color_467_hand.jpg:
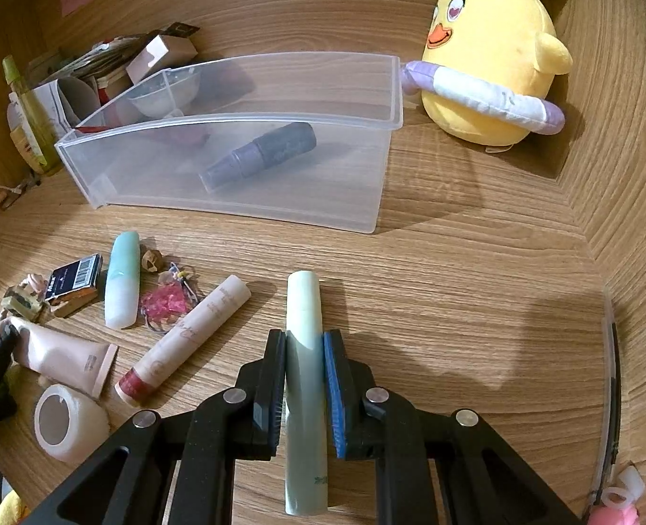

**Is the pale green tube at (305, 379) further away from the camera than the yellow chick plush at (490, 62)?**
No.

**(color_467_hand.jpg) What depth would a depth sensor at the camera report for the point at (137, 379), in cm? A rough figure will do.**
Approximately 10 cm.

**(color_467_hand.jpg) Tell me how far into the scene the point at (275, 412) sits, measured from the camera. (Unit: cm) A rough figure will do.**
Approximately 7 cm.

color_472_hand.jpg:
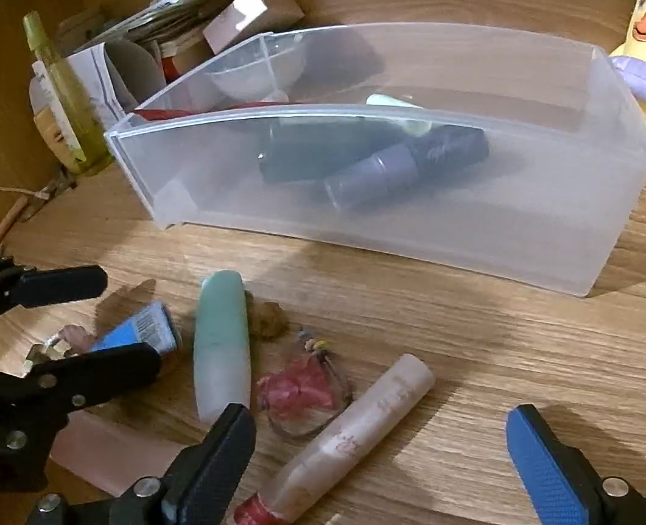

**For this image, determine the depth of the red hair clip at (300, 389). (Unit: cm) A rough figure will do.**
Approximately 13 cm.

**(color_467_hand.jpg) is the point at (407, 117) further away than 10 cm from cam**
Yes.

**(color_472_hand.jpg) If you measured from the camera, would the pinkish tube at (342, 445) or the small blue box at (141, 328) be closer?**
The pinkish tube.

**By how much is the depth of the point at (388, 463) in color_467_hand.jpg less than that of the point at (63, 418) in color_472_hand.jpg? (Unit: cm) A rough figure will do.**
5 cm.

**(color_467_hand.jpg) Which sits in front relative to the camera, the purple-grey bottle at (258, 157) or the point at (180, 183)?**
The purple-grey bottle at (258, 157).

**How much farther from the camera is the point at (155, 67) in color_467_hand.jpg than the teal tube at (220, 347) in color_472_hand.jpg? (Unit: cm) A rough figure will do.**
12 cm.

